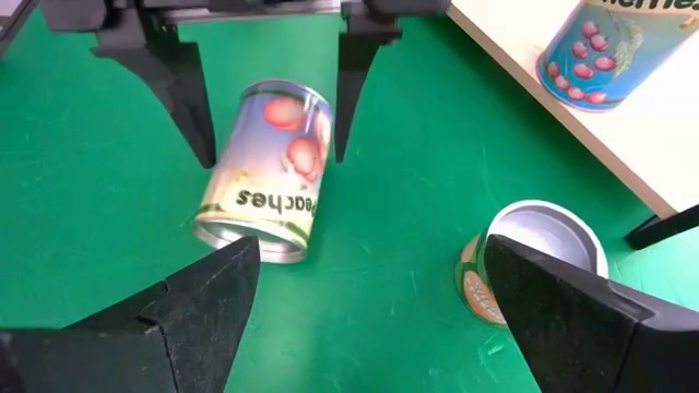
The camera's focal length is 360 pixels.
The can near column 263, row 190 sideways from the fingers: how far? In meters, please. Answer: 0.055 left
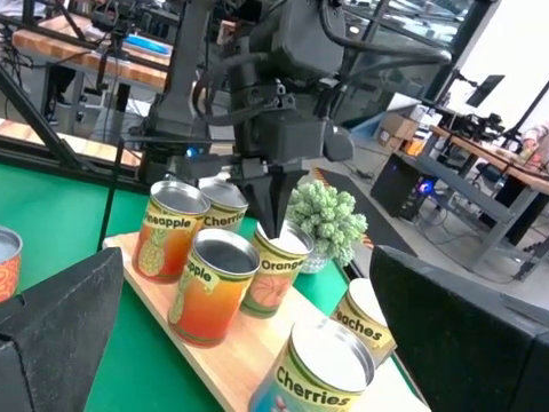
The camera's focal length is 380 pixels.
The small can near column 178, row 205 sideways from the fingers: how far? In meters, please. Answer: 0.055 left
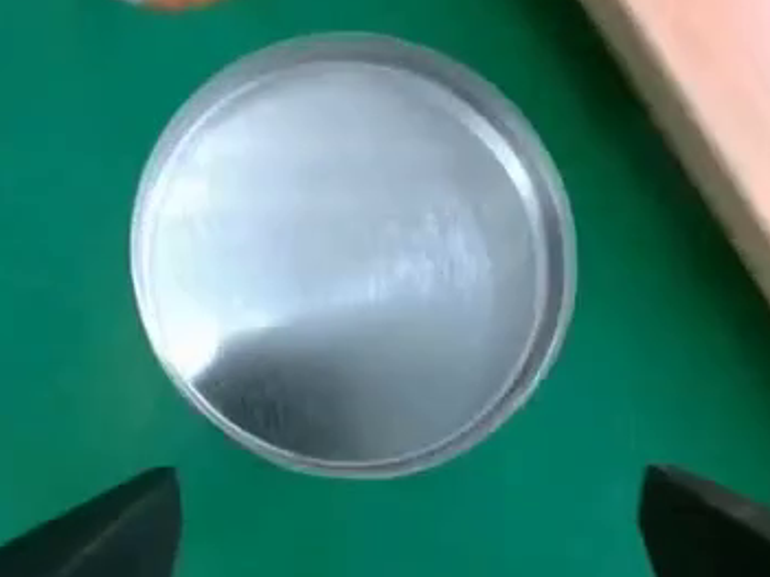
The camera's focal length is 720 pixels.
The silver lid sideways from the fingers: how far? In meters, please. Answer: 0.012 left
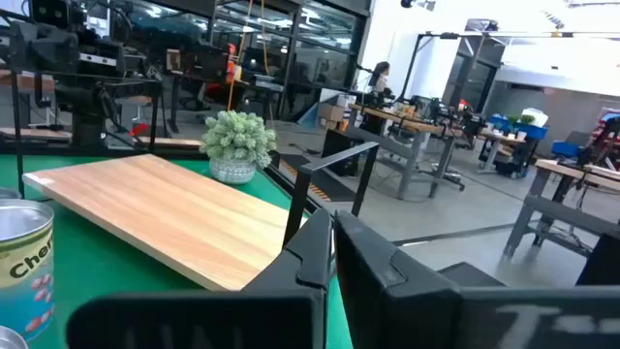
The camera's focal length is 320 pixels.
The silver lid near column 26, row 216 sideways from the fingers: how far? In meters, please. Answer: 0.225 left
